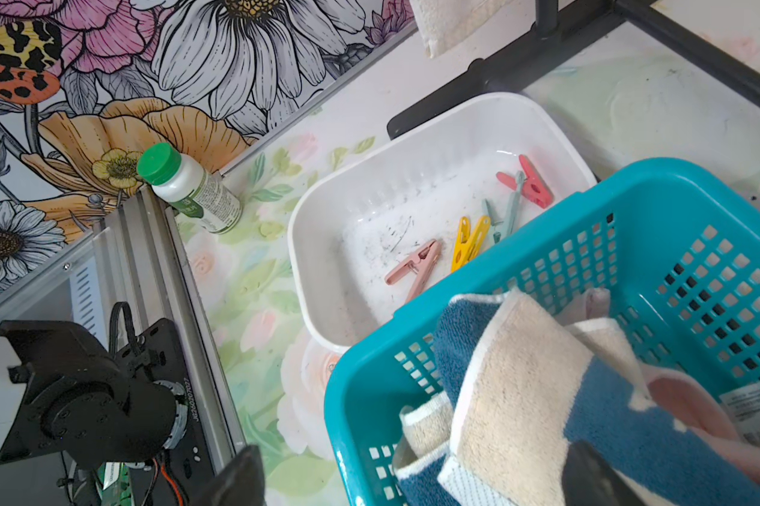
<question>Does moving the cream-and-blue towel seen at [520, 391] to the image centre require decreasing its x-coordinate?</question>
<answer>yes</answer>
<question>After a pan to centre the cream-and-blue towel seen at [520, 391] that stops halfway, on which side of centre does the cream-and-blue towel seen at [520, 391] remain, right or left?</question>
<answer>right</answer>
